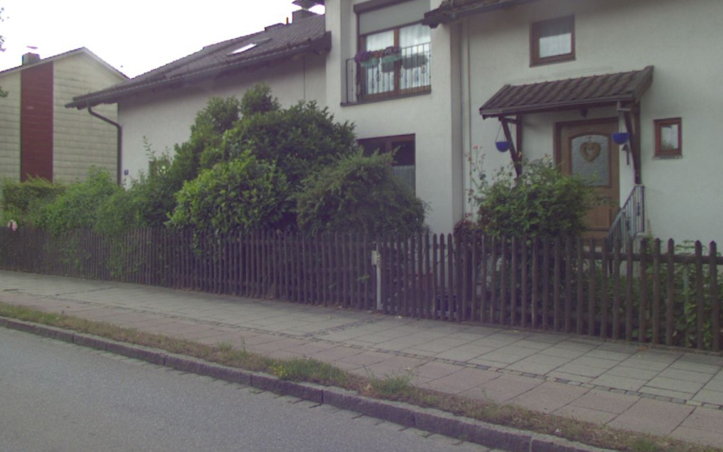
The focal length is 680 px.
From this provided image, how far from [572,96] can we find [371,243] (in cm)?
431

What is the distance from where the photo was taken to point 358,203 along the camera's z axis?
9.41 m

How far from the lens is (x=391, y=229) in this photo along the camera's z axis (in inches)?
374

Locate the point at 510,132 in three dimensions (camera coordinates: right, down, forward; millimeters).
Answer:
(2579, -1605, 12174)

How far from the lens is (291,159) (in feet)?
38.1

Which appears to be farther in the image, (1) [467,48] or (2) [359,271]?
(1) [467,48]

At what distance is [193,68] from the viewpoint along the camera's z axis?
1803cm

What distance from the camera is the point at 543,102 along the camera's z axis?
11070 mm

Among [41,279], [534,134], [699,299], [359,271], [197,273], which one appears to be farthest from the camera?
[41,279]

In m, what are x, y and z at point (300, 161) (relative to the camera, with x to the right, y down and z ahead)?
(-1.08, -1.11, 11.78)

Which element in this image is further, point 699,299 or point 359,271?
point 359,271

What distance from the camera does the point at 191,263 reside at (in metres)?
11.3

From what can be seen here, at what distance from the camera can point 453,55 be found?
42.0 ft

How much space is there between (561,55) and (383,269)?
5552 mm

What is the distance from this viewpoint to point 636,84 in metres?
10.4

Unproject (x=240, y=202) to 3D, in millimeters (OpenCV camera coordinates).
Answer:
(-1954, -361, 10767)

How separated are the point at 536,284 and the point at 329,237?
3032 mm

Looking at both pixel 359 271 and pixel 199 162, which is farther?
pixel 199 162

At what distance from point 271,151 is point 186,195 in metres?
1.72

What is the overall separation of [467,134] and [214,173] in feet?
15.8

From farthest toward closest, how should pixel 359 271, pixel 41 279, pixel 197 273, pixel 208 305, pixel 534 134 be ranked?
pixel 41 279 → pixel 534 134 → pixel 197 273 → pixel 208 305 → pixel 359 271

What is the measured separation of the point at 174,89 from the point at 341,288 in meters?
10.0

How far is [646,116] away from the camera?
11123 millimetres
